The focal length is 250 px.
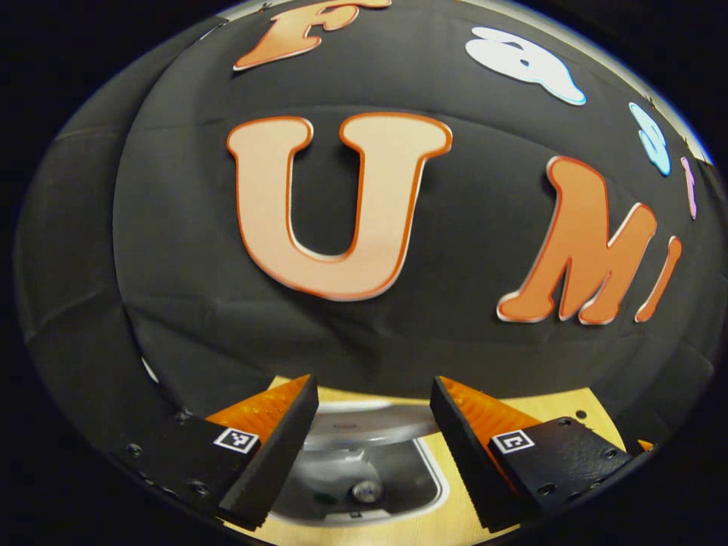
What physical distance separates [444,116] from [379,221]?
192 millimetres

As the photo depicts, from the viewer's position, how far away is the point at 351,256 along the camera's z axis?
35.2 centimetres

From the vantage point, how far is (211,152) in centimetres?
30.8

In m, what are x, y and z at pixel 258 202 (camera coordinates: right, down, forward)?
(-0.167, -0.127, 0.341)

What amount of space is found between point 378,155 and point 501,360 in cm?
49.1

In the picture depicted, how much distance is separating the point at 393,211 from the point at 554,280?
0.980 feet

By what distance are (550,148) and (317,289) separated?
18.00 inches

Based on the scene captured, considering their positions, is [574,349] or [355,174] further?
[574,349]

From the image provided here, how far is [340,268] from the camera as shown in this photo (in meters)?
0.367

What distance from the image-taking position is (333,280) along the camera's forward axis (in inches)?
14.98

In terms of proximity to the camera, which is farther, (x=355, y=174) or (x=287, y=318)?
(x=287, y=318)

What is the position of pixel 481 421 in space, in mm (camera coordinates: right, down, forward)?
(54, 78, 83)

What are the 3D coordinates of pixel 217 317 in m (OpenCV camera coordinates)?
(-0.318, 0.106, 0.448)

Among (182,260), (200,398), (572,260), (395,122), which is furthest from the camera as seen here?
(200,398)

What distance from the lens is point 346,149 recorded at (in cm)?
29.2

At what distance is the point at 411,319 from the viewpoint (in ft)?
1.281

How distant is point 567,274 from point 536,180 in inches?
7.33

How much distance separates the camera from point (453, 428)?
9.1 cm

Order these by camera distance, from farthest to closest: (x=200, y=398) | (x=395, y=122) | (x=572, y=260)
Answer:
(x=200, y=398)
(x=572, y=260)
(x=395, y=122)

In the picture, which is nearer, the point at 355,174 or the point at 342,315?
the point at 355,174

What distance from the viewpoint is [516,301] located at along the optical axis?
344mm

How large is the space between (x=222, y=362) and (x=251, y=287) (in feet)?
0.945

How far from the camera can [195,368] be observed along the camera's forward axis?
0.490 metres
